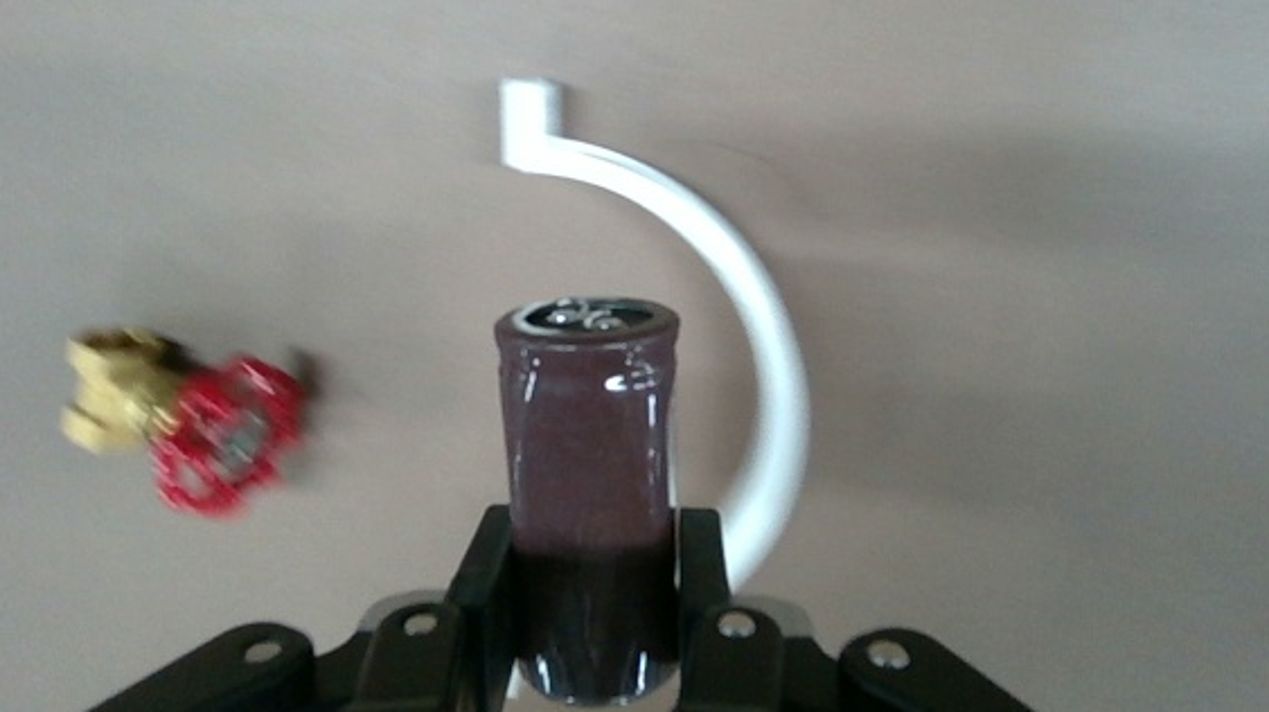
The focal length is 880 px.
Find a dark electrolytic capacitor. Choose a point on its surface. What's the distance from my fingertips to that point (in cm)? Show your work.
Where the fingertips would meet: pixel (599, 587), depth ≈ 16.4 cm
Dark electrolytic capacitor: pixel (589, 361), depth ≈ 13.5 cm
Forward = object depth - fingertip depth = 13.5 - 16.4 = -2.9 cm
Right of the fingertips ≈ 0.0 cm
Down from the fingertips ≈ -4.6 cm
Total distance = √(forward² + right² + down²) = √((-2.9)² + 0.0² + (-4.6)²) = 5.4 cm
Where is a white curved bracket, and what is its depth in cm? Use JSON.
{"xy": [760, 501], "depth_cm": 26.6}
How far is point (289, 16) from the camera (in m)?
0.274
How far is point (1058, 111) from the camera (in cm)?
25.8
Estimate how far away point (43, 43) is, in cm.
28.2
